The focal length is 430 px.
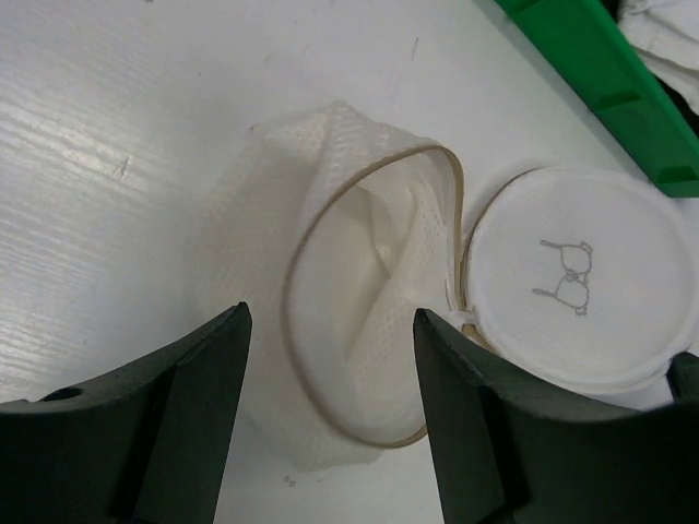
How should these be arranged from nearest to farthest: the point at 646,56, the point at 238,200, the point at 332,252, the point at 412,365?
1. the point at 238,200
2. the point at 332,252
3. the point at 412,365
4. the point at 646,56

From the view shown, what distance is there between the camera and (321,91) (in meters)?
0.260

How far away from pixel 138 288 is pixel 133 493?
0.535ft

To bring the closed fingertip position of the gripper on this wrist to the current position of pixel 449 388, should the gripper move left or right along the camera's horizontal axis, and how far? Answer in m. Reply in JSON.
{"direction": "right", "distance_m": 0.030}

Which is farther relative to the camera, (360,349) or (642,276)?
(642,276)

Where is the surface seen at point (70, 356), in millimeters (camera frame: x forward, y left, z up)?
(204, 134, -44)

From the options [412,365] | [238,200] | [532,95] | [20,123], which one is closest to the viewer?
[20,123]

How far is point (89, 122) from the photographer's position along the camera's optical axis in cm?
20.3

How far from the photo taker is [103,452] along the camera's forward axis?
6.2 centimetres

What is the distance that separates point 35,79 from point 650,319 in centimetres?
56.4

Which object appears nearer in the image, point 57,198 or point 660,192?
point 57,198

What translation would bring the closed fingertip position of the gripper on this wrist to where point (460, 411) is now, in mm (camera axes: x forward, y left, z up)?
(-60, -30, -13)

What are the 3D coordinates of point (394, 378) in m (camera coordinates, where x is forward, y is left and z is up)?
(0.287, -0.032, -0.076)

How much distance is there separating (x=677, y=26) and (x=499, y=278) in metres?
0.272

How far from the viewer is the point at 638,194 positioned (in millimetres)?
433

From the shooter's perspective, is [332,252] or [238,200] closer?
[238,200]

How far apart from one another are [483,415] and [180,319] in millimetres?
191

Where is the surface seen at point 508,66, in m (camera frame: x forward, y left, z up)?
(0.337, -0.128, 0.158)

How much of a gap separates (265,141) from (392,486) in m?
0.249

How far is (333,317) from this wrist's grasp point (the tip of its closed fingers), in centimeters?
11.8

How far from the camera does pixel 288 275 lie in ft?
0.823

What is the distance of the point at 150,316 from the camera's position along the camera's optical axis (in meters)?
0.221

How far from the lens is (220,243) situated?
0.773ft

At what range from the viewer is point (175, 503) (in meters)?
0.088

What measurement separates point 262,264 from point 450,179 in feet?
0.473

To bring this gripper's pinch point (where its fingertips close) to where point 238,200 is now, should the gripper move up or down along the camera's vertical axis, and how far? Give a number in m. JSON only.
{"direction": "up", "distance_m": 0.054}

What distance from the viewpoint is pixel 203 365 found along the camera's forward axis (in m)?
0.103
